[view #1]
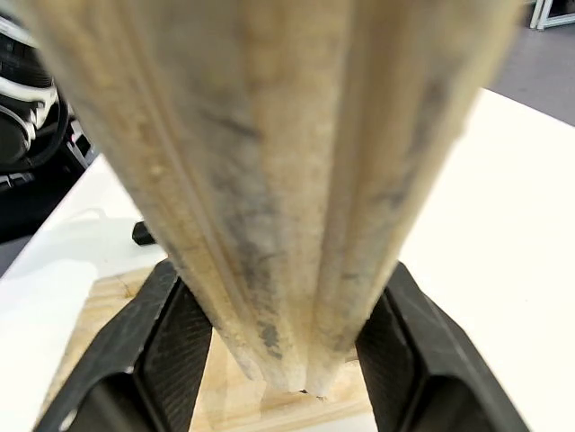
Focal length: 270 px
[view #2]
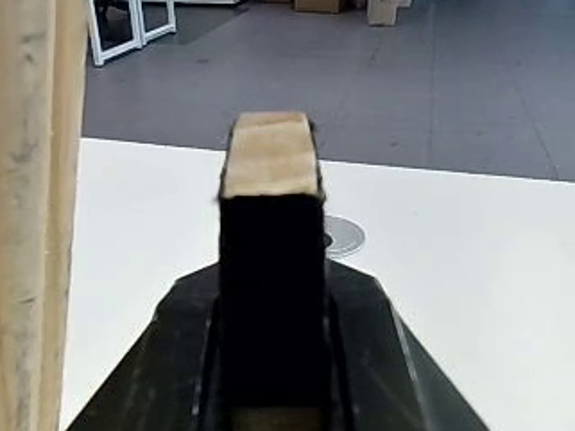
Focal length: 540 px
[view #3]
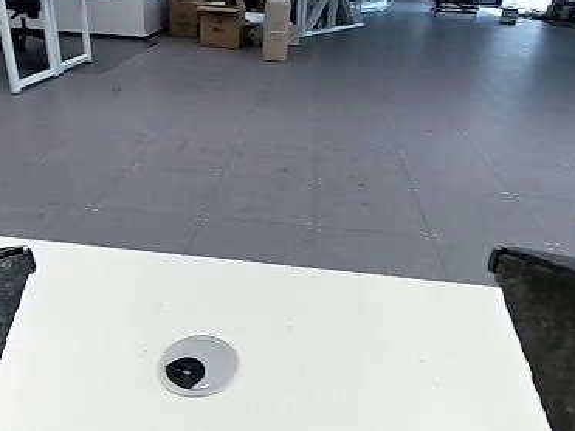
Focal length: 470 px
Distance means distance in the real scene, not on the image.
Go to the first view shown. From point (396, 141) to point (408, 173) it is 17 mm.
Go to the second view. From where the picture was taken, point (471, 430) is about 60 mm away.
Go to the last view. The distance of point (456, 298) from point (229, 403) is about 222 mm.
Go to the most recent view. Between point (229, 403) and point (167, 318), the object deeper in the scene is point (167, 318).
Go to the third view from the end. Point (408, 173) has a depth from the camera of 133 mm.
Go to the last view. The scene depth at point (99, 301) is 386 mm.
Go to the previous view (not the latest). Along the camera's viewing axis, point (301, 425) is 67 mm out.
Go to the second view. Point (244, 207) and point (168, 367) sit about 21 mm from each other.
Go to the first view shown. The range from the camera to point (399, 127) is 124 mm.
